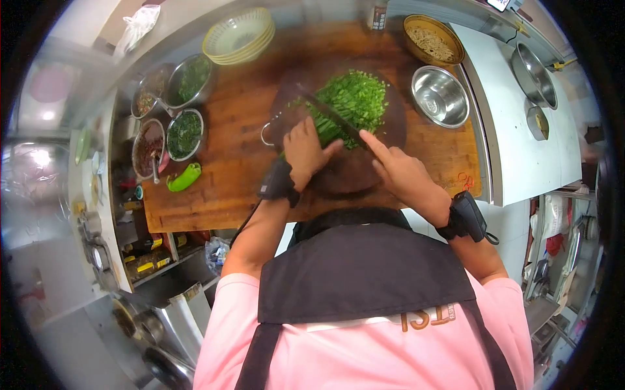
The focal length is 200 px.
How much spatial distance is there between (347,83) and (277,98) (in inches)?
7.57

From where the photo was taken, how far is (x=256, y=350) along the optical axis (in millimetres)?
134

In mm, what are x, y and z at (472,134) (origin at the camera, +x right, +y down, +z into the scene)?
(503, -198, 421)

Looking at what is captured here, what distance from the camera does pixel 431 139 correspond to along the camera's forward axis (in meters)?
0.430

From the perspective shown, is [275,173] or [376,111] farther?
[376,111]

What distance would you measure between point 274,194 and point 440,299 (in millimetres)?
273

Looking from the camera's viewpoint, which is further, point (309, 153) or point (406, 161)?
point (309, 153)

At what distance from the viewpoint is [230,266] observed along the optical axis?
0.262 m

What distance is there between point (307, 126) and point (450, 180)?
1.337ft

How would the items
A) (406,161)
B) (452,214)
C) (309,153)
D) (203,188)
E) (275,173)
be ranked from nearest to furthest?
1. (452,214)
2. (406,161)
3. (275,173)
4. (309,153)
5. (203,188)

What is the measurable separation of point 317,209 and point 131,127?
0.953 m

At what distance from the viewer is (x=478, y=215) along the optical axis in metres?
0.189

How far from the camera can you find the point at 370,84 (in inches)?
15.89

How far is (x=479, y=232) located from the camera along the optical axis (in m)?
0.187

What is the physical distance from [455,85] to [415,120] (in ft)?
0.560

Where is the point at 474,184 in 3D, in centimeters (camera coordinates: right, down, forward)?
(50.5, -4.6, 43.8)

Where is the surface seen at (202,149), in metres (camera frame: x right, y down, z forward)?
(-0.327, -0.160, 0.558)

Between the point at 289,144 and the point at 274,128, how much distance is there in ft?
0.312

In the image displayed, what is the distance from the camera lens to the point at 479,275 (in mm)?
200

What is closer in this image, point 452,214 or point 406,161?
point 452,214

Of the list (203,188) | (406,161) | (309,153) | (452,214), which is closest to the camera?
(452,214)

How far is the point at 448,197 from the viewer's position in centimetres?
23.5

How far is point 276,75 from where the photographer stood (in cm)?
48.7
